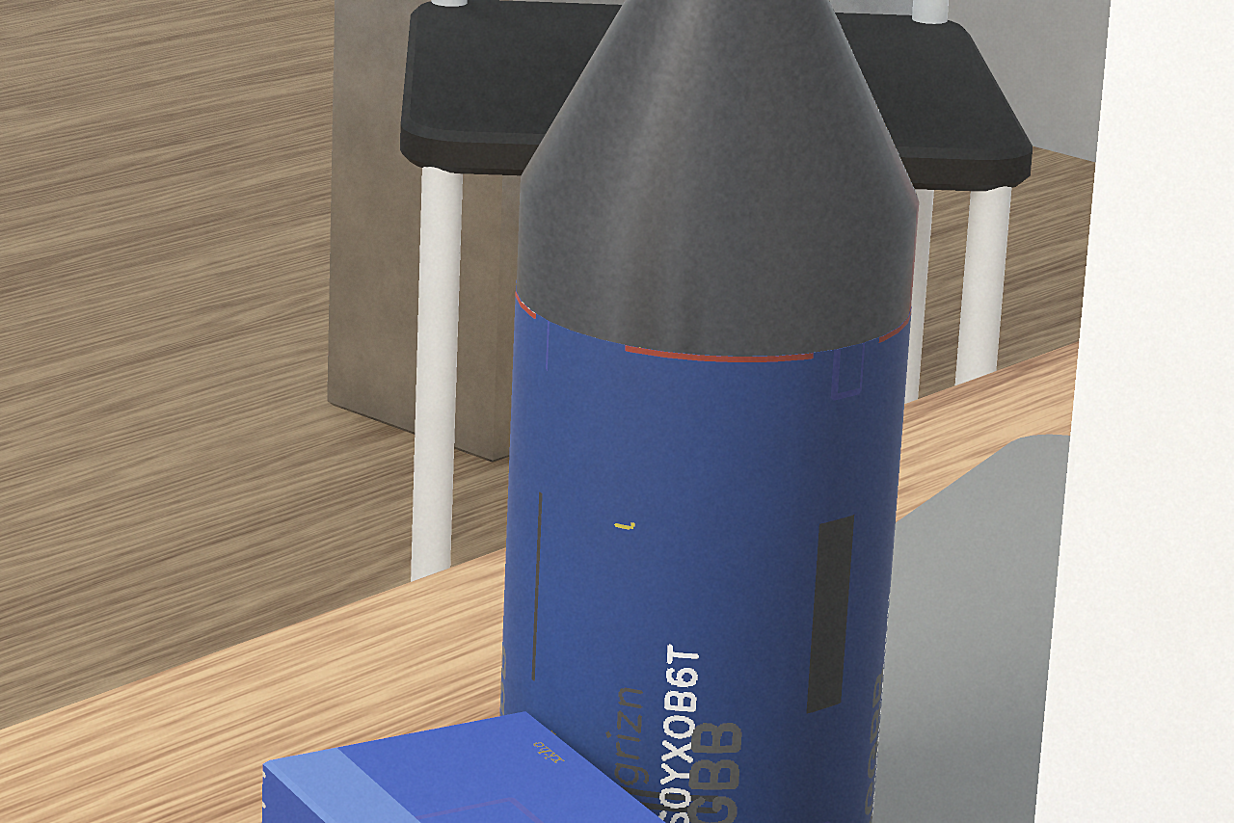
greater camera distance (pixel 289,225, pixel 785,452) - pixel 289,225
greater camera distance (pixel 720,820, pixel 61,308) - pixel 61,308
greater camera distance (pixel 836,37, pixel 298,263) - pixel 298,263
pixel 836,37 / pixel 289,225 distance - 3.289 m
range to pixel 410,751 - 0.528 m
